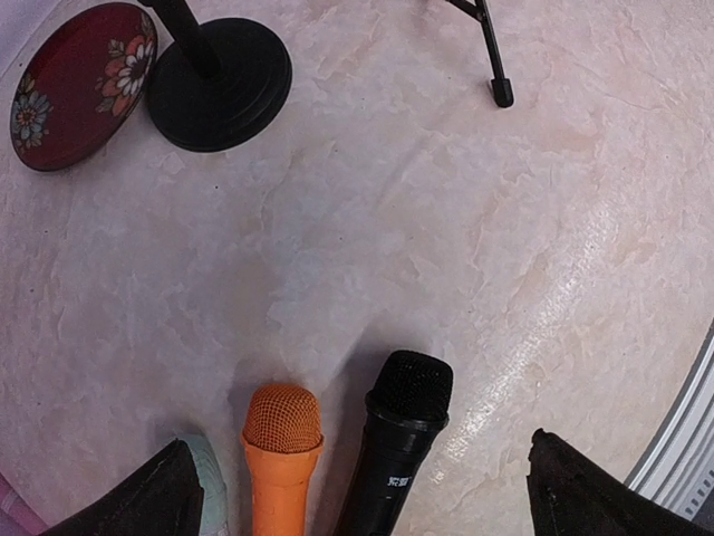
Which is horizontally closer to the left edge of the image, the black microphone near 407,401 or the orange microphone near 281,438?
the orange microphone

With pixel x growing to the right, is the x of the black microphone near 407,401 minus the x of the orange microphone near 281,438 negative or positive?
positive

